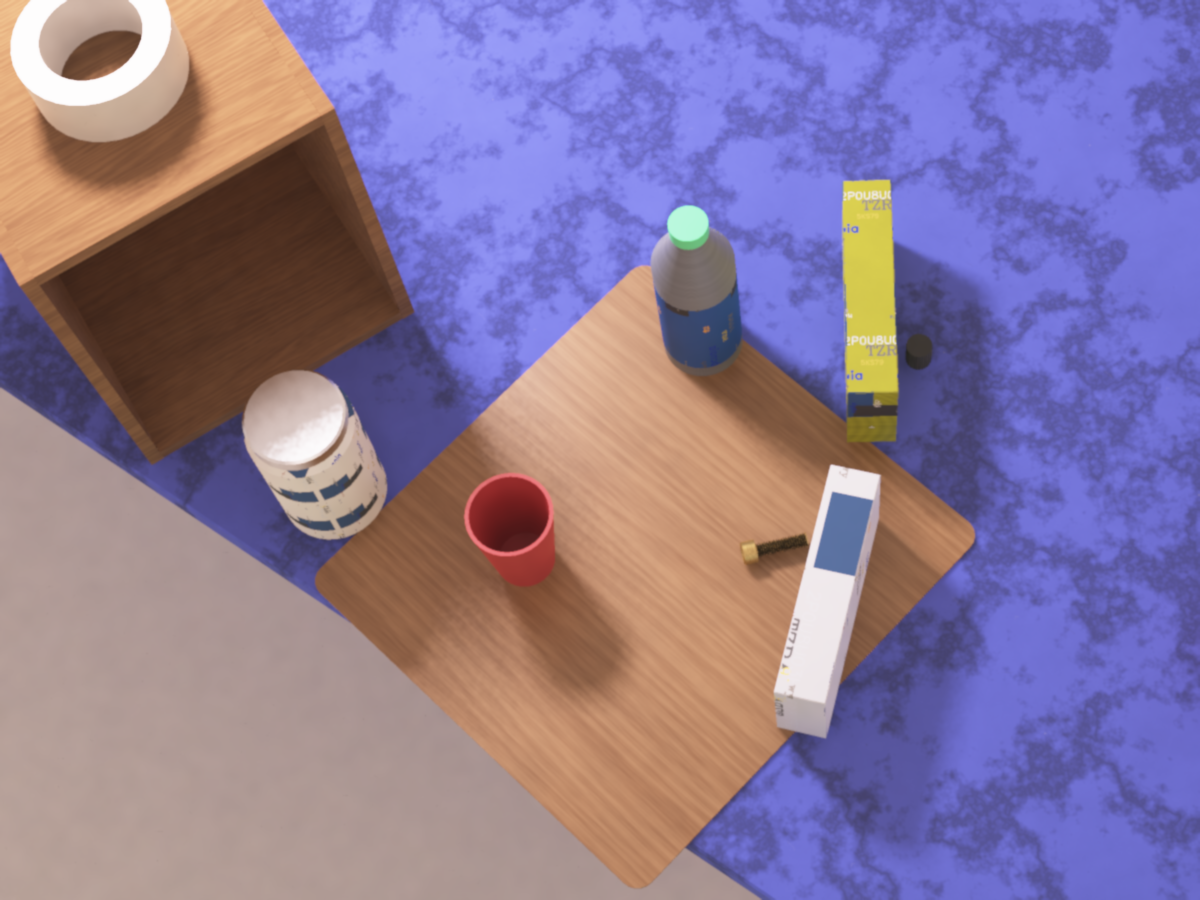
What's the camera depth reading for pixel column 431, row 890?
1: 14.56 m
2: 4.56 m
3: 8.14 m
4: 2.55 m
4: 2.55 m
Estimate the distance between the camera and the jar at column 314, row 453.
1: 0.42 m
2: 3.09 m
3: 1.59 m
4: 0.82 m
3: 1.59 m
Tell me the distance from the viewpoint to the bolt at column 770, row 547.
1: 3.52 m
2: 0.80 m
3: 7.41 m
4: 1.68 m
4: 1.68 m
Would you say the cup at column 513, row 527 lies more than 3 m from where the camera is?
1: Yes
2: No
2: No
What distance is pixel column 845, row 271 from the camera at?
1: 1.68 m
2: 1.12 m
1: 1.68 m
